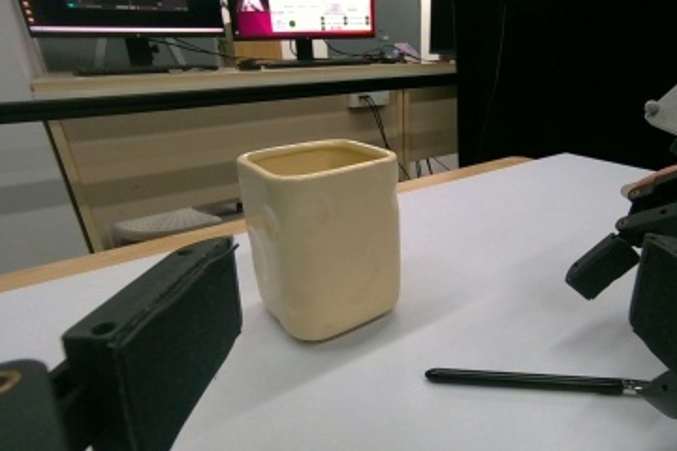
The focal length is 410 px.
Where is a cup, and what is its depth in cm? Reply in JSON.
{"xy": [318, 194], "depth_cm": 21.8}
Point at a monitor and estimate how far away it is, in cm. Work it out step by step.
Location: (301, 21)
Edge pixels: (232, 30), (375, 30)
Size in pixels = 375 − 232 = 143 px
True size ≈ 61.6 cm
Distance = focal length × true size / size in pixels = 410 × 61.6 / 143 = 176.6 cm
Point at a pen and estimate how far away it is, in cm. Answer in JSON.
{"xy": [606, 386], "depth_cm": 21.4}
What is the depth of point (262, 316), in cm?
28.5
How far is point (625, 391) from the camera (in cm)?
21.3
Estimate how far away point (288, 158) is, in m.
0.280
